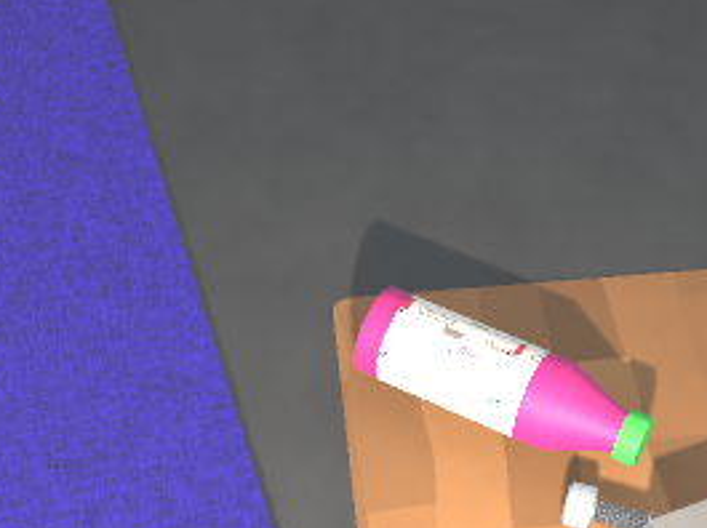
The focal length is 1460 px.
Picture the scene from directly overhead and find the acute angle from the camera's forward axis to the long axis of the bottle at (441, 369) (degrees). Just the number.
60

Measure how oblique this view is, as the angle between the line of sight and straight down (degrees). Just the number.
41

